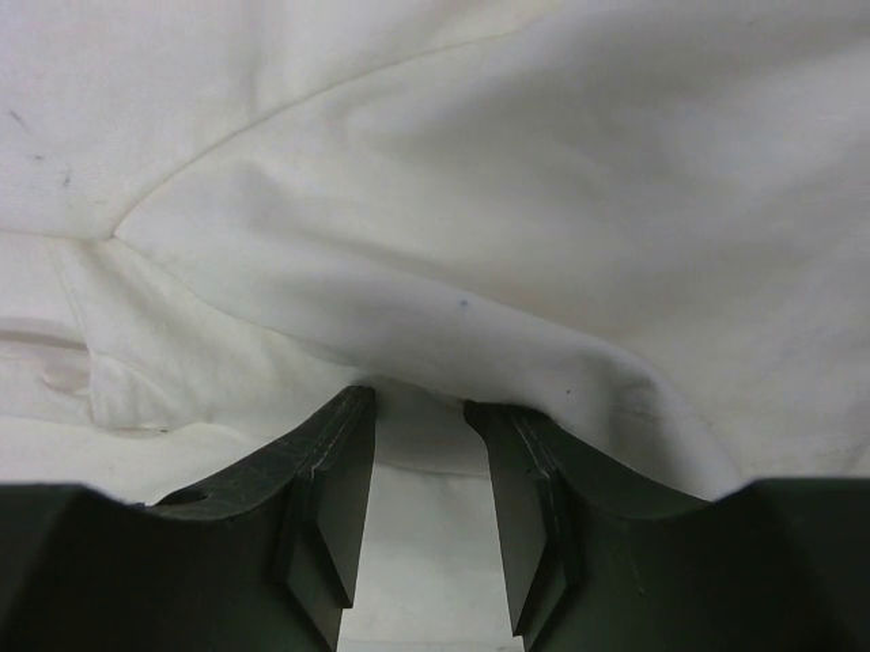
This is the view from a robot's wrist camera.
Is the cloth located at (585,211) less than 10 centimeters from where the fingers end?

yes

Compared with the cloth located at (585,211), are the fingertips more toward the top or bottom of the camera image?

bottom

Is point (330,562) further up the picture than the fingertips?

no

